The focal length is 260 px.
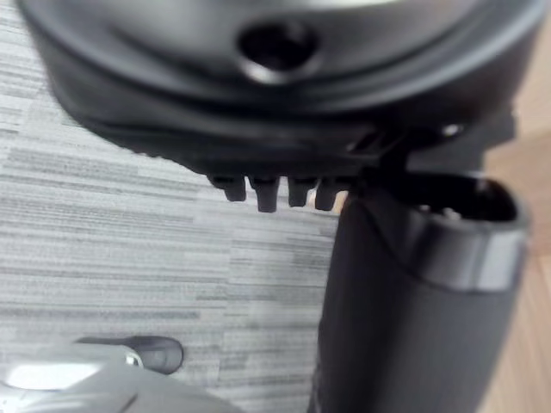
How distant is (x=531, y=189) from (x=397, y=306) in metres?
0.525

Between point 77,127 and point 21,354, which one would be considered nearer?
point 21,354

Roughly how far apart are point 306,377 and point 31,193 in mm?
663

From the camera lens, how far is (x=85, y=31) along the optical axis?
3.9cm

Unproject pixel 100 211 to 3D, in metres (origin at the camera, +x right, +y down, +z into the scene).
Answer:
(-0.379, -0.024, 0.521)

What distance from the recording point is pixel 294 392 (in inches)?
20.93

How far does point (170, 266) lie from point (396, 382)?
1.798ft

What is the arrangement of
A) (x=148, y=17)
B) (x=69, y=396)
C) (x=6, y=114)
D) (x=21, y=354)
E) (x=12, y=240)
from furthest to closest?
(x=6, y=114) → (x=12, y=240) → (x=21, y=354) → (x=69, y=396) → (x=148, y=17)

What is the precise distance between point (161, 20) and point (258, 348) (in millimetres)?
579

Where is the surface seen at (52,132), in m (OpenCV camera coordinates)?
(-0.496, -0.191, 0.535)

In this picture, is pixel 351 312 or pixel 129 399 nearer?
pixel 351 312

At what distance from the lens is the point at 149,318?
49.3 cm

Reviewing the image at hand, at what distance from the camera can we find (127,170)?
56.2cm

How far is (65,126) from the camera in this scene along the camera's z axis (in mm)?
548

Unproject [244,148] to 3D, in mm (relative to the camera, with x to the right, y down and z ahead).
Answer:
(-9, -16, 56)

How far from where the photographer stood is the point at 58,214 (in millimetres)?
496

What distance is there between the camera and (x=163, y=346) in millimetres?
481

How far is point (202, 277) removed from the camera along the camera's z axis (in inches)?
21.43

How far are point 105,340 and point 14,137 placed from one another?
451mm

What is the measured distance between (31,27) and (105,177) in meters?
0.609

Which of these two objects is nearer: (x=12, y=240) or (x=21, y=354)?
(x=21, y=354)

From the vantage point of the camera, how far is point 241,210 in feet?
2.022

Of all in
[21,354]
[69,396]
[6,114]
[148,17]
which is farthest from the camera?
[6,114]
